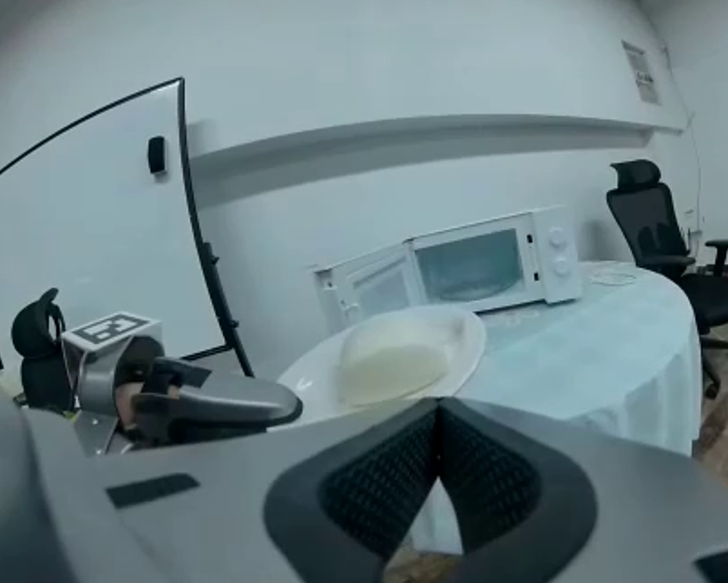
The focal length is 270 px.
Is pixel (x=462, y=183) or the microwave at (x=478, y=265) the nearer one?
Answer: the microwave at (x=478, y=265)
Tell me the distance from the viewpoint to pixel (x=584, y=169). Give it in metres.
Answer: approximately 1.265 metres
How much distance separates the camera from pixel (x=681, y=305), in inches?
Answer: approximately 13.5 inches
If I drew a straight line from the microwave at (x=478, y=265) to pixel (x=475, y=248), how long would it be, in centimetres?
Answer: approximately 5.2 centimetres
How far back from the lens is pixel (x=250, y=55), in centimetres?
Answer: approximately 86.8 centimetres
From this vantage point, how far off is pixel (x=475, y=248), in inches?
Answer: approximately 27.9 inches
